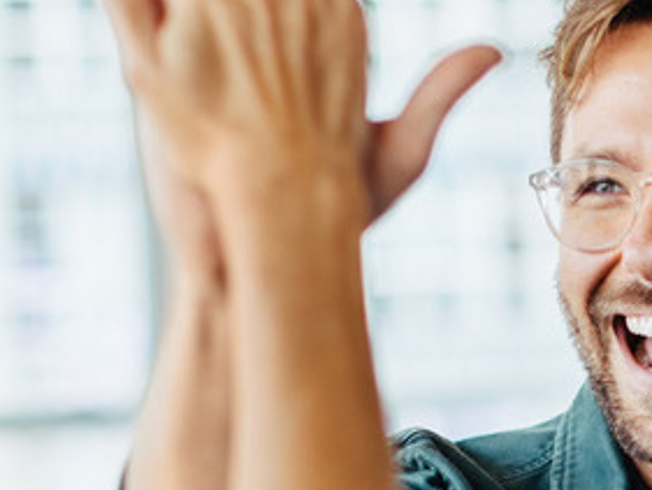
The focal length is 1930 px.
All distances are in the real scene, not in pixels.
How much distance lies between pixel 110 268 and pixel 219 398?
5.25m

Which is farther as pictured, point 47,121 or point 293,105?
point 47,121

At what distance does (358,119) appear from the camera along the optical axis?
804mm

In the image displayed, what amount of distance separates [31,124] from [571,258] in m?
4.48

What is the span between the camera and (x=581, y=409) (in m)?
1.76

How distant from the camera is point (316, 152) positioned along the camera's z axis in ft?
2.57

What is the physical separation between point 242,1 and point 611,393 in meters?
1.04

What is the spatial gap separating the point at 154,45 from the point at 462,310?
569 cm

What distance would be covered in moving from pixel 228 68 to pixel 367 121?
0.08 m

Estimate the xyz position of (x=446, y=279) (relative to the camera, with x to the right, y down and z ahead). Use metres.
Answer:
(0.40, 0.12, 6.42)

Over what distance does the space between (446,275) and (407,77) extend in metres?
0.67

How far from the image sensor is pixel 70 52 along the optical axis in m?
6.13

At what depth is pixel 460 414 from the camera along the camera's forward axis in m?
6.42

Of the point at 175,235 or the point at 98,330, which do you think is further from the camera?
the point at 98,330

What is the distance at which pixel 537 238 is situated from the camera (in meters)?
6.45

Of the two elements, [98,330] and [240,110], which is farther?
[98,330]

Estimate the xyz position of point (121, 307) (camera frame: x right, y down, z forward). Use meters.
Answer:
(-0.64, 0.20, 6.06)

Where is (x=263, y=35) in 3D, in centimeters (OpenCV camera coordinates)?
(-2, -8, 77)

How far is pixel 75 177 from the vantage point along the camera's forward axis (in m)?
6.07

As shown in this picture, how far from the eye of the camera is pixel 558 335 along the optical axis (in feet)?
21.2

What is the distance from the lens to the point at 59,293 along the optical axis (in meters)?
6.06
